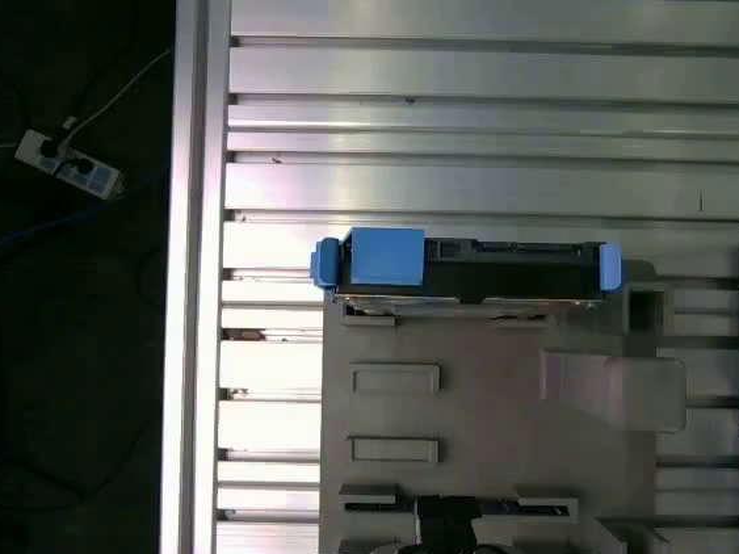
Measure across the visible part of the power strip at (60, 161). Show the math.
True size ≈ 24.1 cm
Edges: (21, 143), (121, 189)
Size in pixels = √((121 - 21)² + (189 - 143)²) = 110 px
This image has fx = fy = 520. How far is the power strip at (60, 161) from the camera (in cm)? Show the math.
Depth = focal length × true size / size in pixels = 520 × 24.1 / 110 = 113.9 cm
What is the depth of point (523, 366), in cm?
33.7
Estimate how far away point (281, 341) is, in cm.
34.7
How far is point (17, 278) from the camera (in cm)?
115.5
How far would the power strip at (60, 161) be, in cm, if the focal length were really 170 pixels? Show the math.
Depth = focal length × true size / size in pixels = 170 × 24.1 / 110 = 37.2 cm
